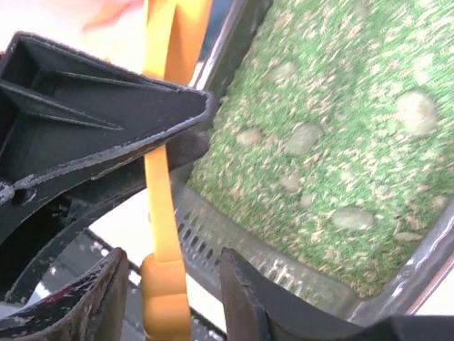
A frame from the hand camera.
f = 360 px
**Looking at the image, is the litter box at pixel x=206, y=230 situated on the gripper's left or right? Tell me briefly.**
Confirmed: right.

